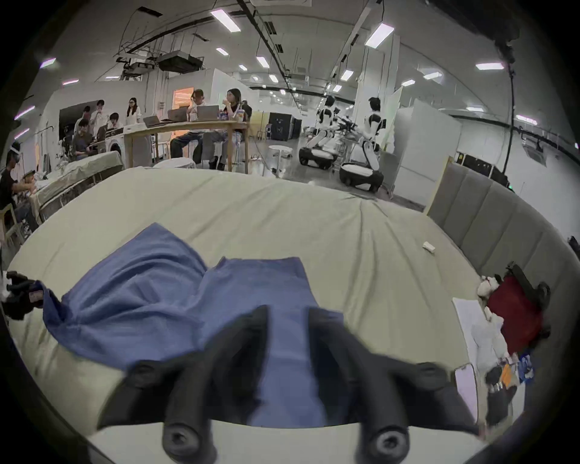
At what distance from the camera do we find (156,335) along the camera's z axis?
160 mm

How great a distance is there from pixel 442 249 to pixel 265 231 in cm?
65.0

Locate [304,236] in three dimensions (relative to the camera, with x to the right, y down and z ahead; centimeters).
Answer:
(3.6, 1.2, 43.0)

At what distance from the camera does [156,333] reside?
16.1 centimetres

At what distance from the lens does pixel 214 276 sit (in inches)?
10.47

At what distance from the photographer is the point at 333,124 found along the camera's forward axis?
2760mm

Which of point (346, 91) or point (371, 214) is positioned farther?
point (346, 91)

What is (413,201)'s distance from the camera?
2.455m

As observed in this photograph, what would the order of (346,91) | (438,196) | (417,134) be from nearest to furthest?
(438,196) < (417,134) < (346,91)

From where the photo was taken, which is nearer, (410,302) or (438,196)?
(410,302)

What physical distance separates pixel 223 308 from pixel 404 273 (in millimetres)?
406

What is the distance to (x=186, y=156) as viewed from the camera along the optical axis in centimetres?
228.1

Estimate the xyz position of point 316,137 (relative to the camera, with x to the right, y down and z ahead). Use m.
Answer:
(0.512, -1.869, 3.055)

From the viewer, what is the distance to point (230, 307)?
0.741 ft

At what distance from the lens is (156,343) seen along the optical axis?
6.01 inches

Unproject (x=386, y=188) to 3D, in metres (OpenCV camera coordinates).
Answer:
(1.758, -0.800, 2.775)

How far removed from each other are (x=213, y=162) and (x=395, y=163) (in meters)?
2.923

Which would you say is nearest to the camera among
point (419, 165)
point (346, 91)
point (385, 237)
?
point (385, 237)

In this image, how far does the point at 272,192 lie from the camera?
0.645 m

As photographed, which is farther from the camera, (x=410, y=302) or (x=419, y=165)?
(x=419, y=165)

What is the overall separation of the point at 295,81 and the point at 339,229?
8866 mm

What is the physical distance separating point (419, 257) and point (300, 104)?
8.603 metres

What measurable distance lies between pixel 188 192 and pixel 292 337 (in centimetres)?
59.3
